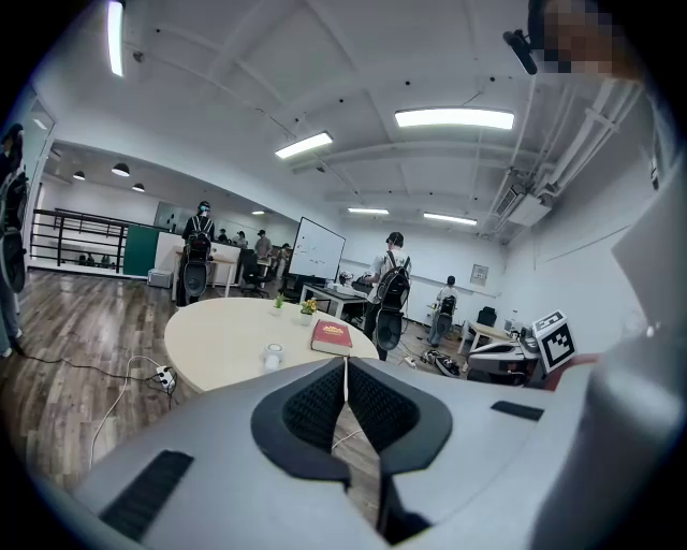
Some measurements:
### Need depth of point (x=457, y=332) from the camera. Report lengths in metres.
3.828m.

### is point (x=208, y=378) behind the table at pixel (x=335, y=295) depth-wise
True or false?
False.

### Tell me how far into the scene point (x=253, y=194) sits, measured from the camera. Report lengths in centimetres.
336.2cm.

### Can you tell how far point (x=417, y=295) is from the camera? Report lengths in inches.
182.1in.

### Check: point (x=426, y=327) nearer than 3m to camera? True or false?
False.

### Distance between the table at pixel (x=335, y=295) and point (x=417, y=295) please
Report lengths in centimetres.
339.2cm.

